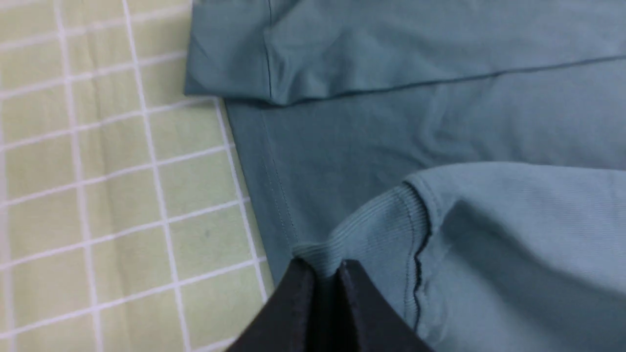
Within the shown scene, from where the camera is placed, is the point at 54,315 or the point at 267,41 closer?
the point at 54,315

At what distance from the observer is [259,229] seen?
0.936ft

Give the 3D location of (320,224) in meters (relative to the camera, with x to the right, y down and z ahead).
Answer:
(0.003, 0.028, 0.287)

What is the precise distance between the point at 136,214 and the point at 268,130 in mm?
103

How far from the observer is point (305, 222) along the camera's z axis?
287 mm

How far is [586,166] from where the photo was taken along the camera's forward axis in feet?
1.003

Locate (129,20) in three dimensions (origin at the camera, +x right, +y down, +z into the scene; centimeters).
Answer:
(-14.3, -12.5, 34.2)

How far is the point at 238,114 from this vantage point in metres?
0.314

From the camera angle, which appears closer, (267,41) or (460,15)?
(267,41)

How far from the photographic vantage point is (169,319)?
0.871 feet

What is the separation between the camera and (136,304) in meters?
0.268

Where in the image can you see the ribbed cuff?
[371,230]

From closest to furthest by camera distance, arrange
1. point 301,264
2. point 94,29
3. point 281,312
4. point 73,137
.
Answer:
point 281,312 → point 301,264 → point 73,137 → point 94,29

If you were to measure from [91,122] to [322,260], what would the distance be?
266mm

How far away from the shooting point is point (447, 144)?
12.15 inches

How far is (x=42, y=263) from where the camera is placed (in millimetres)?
276

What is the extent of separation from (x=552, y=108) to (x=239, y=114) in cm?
22.5

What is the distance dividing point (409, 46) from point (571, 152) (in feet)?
0.449
